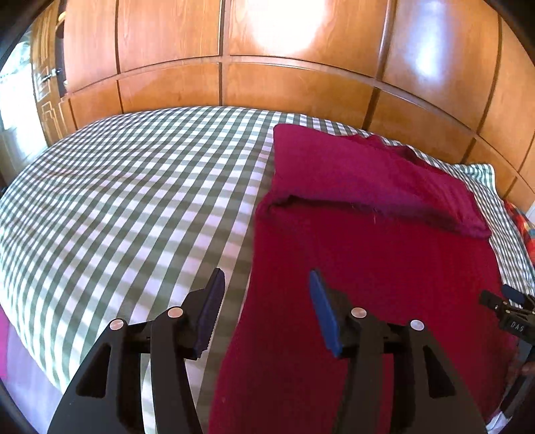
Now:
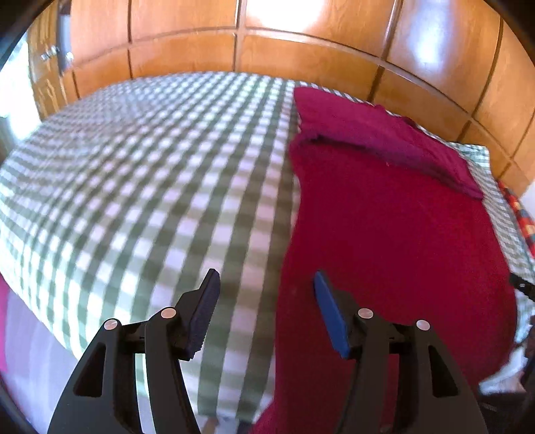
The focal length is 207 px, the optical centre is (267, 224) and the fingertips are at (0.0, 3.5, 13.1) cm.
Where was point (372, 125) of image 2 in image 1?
[358, 170]
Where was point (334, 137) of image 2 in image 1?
[309, 197]
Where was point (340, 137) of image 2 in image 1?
[317, 195]
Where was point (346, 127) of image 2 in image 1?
[326, 180]
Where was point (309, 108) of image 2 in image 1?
[285, 157]
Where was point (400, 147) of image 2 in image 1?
[392, 198]
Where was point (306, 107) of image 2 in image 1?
[282, 156]
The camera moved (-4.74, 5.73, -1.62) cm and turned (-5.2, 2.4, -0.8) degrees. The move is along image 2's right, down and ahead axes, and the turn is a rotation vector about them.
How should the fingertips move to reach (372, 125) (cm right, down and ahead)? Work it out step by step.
Match in image 1: (358, 170)
Lens distortion: too large to triangulate
Estimated depth ≈ 24.6 cm
Right of the camera ≈ 15.2 cm
Down from the camera ≈ -14.3 cm
From the fingertips = (right, down, depth) - fingertips = (15.2, -14.3, 24.6) - (0.0, 3.5, 13.1) = (15.2, -17.8, 11.5) cm
Between the fingers? no
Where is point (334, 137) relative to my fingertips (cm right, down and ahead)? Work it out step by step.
Match in image 1: (309, 197)
Lens distortion: too large to triangulate
Estimated depth ≈ 23.1 cm
Right of the camera ≈ 8.2 cm
Down from the camera ≈ -10.8 cm
From the fingertips = (right, down, depth) - fingertips = (8.2, -10.8, 23.1) - (0.0, 3.5, 13.1) = (8.2, -14.3, 10.0) cm
Between the fingers? no
